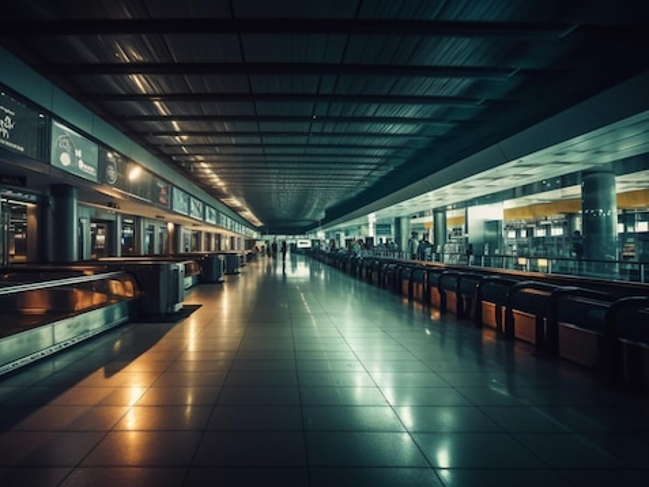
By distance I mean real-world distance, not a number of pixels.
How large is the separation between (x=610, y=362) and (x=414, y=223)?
132 ft

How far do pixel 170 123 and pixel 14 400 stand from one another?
28.9 feet

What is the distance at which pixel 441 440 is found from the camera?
3.17 metres

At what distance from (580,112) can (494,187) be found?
816 cm

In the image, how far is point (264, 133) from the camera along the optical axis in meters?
11.7

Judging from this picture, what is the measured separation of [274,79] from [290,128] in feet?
11.4

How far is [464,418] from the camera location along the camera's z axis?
360 cm

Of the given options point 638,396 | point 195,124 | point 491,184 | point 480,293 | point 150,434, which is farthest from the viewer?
point 491,184

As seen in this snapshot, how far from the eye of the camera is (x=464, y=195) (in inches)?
711

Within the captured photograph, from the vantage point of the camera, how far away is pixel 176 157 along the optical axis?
47.6 ft

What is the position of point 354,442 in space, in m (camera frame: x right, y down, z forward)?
(0.23, 1.61, 3.04)

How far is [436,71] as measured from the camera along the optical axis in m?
7.50

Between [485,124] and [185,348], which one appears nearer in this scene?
[185,348]

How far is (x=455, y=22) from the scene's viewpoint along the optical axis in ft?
19.3

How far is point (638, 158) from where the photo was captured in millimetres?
11858

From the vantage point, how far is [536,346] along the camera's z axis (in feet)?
20.9

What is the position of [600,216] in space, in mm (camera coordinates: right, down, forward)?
(9211, -895, 13472)

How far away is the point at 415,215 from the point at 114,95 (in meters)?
25.0

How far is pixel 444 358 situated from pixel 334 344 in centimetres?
166

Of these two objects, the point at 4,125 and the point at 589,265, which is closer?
the point at 4,125

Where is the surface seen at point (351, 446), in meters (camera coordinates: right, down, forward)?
(0.20, 1.61, 2.98)

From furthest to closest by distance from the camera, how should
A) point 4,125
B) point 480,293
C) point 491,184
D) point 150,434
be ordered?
point 491,184, point 480,293, point 4,125, point 150,434

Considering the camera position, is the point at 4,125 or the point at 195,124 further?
the point at 195,124
